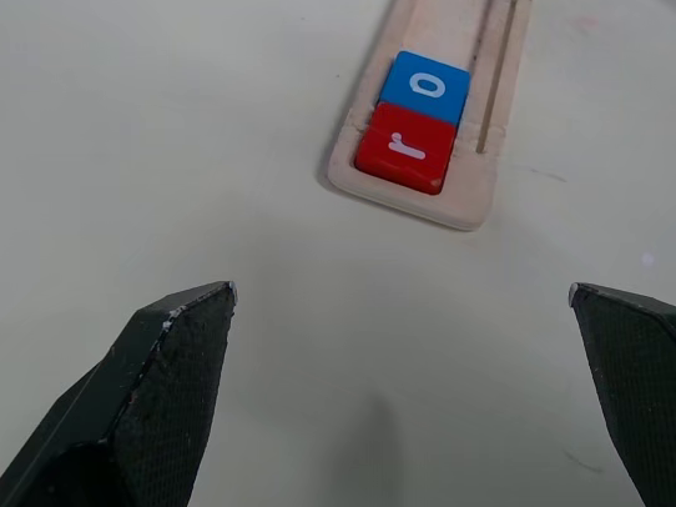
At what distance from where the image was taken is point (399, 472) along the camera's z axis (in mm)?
125

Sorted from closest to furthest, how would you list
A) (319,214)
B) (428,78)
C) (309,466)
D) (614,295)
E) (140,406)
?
1. (140,406)
2. (614,295)
3. (309,466)
4. (319,214)
5. (428,78)

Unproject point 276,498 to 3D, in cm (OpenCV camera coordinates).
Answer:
(-1.5, 5.8, 11.5)

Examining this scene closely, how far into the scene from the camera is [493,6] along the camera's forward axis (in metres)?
0.226

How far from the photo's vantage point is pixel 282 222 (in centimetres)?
15.9

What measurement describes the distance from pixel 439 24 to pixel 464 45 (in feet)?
0.052

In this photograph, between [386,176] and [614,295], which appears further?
[386,176]

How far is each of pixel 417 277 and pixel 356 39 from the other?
0.110 m

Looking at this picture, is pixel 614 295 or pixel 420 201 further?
pixel 420 201

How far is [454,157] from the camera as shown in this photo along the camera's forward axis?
179mm

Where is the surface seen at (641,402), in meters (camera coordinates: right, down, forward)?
(0.048, 0.024, 0.075)

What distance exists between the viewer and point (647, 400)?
0.073 meters

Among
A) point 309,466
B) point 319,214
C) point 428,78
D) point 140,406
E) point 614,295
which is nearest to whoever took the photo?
point 140,406

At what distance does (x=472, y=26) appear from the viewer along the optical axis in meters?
0.218

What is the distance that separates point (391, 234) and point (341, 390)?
0.179ft

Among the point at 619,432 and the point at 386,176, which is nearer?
the point at 619,432

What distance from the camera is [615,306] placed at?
0.083m

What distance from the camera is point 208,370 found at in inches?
3.41

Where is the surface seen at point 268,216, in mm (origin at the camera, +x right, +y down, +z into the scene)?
(-22, -12, 159)

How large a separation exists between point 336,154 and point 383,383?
0.266 ft

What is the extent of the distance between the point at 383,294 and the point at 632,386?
0.266ft

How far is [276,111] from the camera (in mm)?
178

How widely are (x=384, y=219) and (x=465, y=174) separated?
3.7 cm
